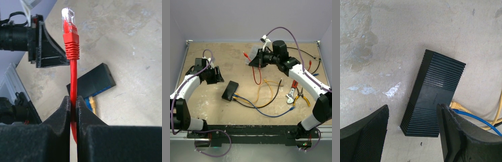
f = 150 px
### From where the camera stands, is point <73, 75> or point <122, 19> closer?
point <73, 75>

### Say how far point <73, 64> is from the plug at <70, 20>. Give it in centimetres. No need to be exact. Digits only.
4

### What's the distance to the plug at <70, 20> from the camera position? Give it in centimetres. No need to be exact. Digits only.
12

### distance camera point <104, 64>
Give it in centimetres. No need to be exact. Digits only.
40

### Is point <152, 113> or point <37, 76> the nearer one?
point <152, 113>

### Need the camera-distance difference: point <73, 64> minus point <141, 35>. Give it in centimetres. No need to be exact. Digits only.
-26

